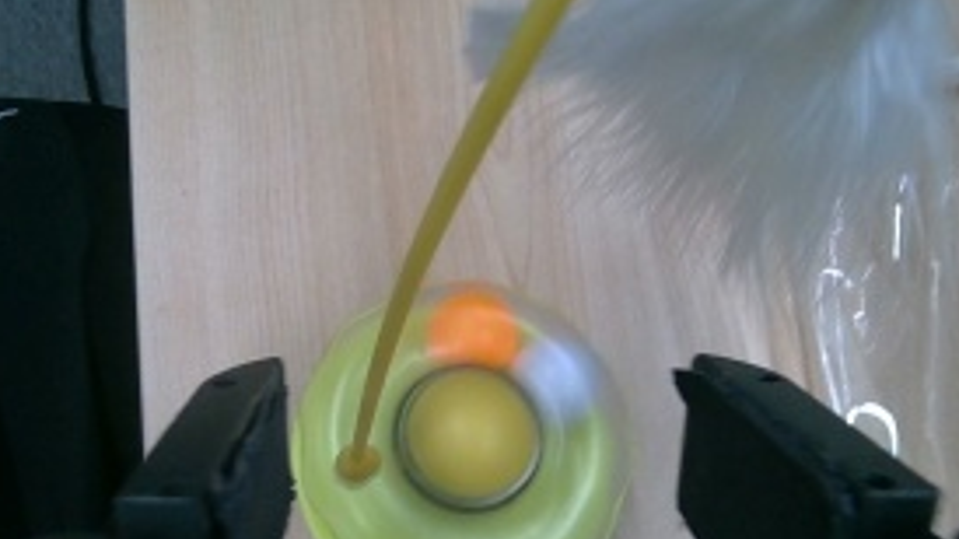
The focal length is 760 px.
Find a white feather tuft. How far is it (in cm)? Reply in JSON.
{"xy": [750, 54], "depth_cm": 27.7}
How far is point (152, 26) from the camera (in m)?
0.267
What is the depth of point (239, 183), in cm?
25.6
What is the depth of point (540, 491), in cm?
19.3
